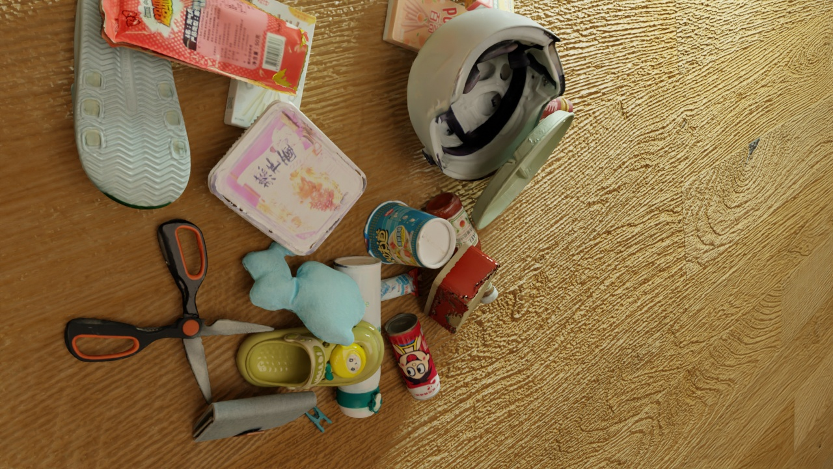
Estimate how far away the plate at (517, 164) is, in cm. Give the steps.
Opposite edges: (567, 112), (474, 225)
Actual size across the line of sight: about 22.9 cm
Apparent size = sqrt((567 - 474)^2 + (225 - 112)^2) = 146 px
Focal length: about 600 px
Depth = focal length * actual size / apparent size = 600 * 22.9 / 146 = 94.1 cm
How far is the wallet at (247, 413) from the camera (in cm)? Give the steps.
Opposite edges: (195, 423), (316, 403)
Actual size across the line of sight: about 15.5 cm
Apparent size = sqrt((316 - 195)^2 + (423 - 403)^2) = 123 px
Depth = focal length * actual size / apparent size = 600 * 15.5 / 123 = 75.6 cm
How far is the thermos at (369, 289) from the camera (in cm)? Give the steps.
Opposite edges: (357, 256), (359, 418)
Actual size across the line of sight: about 22.9 cm
Apparent size = sqrt((359 - 357)^2 + (418 - 256)^2) = 162 px
Depth = focal length * actual size / apparent size = 600 * 22.9 / 162 = 84.8 cm
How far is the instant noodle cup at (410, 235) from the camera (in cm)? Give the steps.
Opposite edges: (363, 235), (456, 235)
Actual size across the line of sight: about 13.2 cm
Apparent size = 456 - 363 = 93 px
Depth = focal length * actual size / apparent size = 600 * 13.2 / 93 = 85.2 cm
